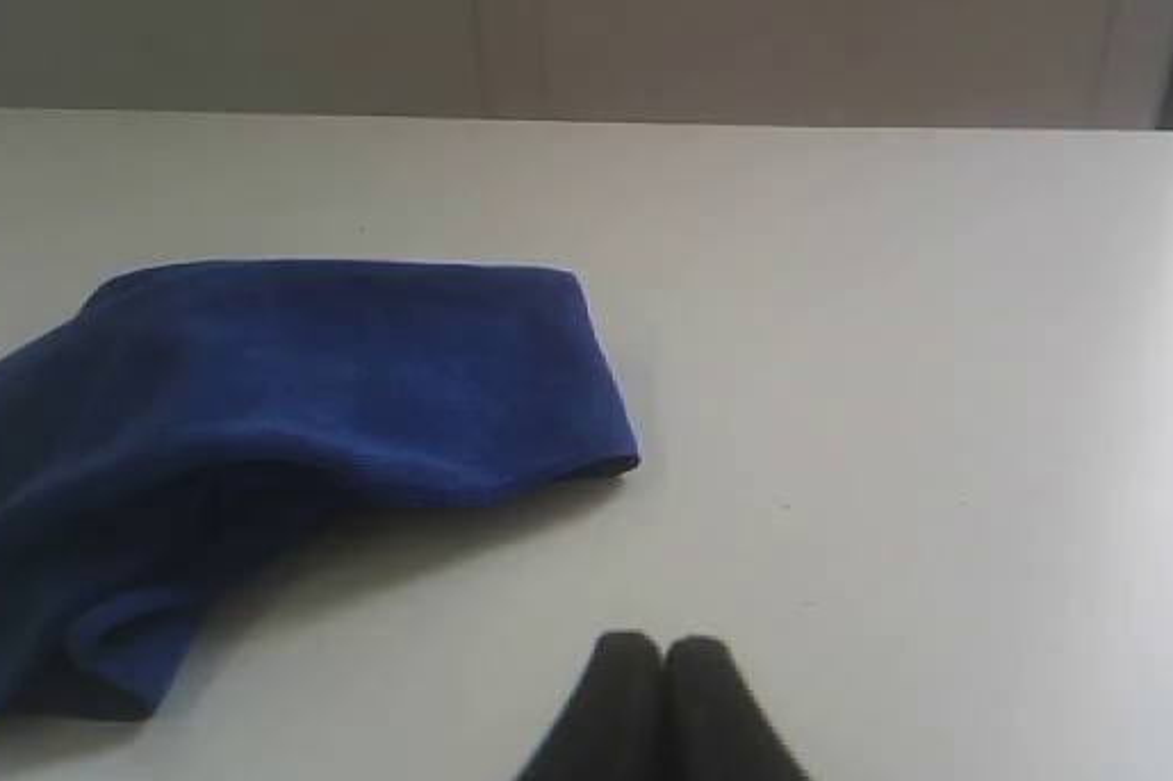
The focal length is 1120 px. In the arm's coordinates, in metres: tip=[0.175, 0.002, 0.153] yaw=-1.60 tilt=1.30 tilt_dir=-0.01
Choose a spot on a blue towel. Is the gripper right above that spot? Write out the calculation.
Blue towel: pixel (322, 392)
Where the gripper would land: below the picture
Error right in the picture ≈ -0.116 m
Error up in the picture ≈ 0.233 m
Picture right, in the arm's axes = (cos(yaw), sin(yaw)) = (cos(-1.60), sin(-1.60)) = (-0.029, -1.000)
Picture up, in the arm's axes = (-sin(yaw), cos(yaw)) = (1.000, -0.029)
Move = error right * picture right + error up * picture up = -0.116 * (-0.029, -1.000) + 0.233 * (1.000, -0.029) = (0.236, 0.109) m
Goal = tip + move = (0.175, 0.002) + (0.236, 0.109) = (0.411, 0.111) m
Length of the move = sqrt(0.236^2 + 0.109^2) = 0.260 m
Lined up (within 0.02 m)? 0.260 >= 0.02, so no
